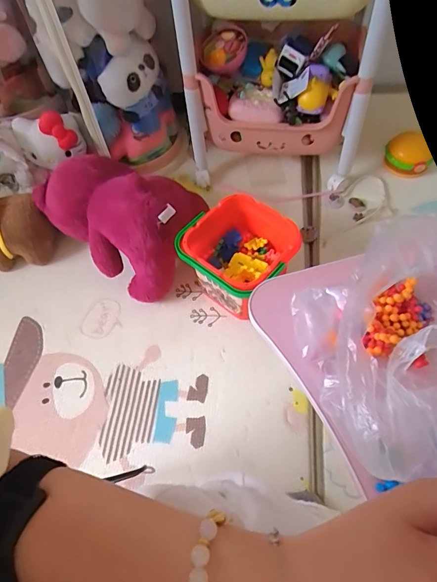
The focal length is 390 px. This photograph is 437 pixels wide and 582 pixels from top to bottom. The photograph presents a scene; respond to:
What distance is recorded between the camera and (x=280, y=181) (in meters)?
0.95

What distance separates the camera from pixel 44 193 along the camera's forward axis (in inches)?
32.58

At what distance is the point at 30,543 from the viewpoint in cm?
19.7

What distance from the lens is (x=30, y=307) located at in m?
0.83

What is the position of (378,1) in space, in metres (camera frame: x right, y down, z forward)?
(0.255, -0.463, 0.615)

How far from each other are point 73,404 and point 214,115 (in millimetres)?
660

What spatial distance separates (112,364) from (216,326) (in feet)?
0.71

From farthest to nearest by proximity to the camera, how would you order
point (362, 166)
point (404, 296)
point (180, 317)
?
1. point (362, 166)
2. point (180, 317)
3. point (404, 296)

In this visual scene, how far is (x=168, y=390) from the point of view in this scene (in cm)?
71.8

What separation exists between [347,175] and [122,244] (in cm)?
55.8

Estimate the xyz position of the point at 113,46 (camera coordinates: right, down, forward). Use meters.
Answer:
(-0.205, -0.478, 0.752)

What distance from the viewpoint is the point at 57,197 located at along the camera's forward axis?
81.1 cm

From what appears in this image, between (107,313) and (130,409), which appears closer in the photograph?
(130,409)

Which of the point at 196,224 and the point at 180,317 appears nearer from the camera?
the point at 196,224

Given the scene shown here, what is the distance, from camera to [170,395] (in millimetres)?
713

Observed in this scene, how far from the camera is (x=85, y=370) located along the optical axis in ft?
2.47

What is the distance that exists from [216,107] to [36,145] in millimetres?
435

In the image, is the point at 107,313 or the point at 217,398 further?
the point at 107,313

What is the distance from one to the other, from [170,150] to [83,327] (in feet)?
1.66

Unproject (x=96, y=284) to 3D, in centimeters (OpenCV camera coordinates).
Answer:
(-26.4, -1.3, 83.0)

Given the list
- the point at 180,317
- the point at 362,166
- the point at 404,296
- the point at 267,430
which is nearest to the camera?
the point at 404,296

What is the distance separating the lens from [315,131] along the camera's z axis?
32.51 inches

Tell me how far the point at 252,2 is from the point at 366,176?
465mm
